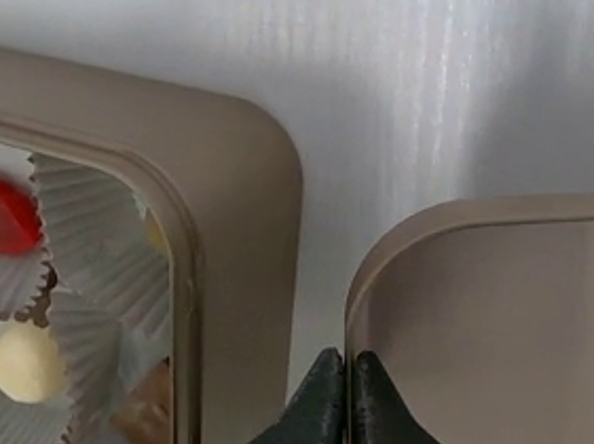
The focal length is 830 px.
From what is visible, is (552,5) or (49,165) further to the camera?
(49,165)

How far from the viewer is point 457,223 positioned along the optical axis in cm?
14.4

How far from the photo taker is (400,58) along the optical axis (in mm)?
202

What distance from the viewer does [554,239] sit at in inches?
6.28

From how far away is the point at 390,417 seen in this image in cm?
10.5

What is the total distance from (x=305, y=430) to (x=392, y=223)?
0.122 metres

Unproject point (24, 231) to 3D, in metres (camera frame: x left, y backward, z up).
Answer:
(0.081, -0.256, -0.003)

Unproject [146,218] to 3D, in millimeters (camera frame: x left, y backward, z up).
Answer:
(42, -237, 1)

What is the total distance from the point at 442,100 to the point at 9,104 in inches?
4.04

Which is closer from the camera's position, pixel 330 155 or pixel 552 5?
pixel 552 5

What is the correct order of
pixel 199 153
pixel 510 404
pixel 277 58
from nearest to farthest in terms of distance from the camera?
pixel 510 404 → pixel 199 153 → pixel 277 58

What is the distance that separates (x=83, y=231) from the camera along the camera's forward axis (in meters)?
0.233

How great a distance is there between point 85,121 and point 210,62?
0.044 metres

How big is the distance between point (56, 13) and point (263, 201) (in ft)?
0.286

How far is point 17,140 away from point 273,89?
0.217 ft

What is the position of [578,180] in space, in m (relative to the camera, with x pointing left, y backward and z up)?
(-0.067, -0.193, 0.010)

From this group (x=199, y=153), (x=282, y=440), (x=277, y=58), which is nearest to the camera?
(x=282, y=440)

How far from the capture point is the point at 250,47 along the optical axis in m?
0.219

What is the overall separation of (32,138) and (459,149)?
0.325ft

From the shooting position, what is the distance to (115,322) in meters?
0.257

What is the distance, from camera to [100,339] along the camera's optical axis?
254 mm

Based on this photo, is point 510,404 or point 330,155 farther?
point 330,155

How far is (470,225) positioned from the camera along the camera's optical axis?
146 mm
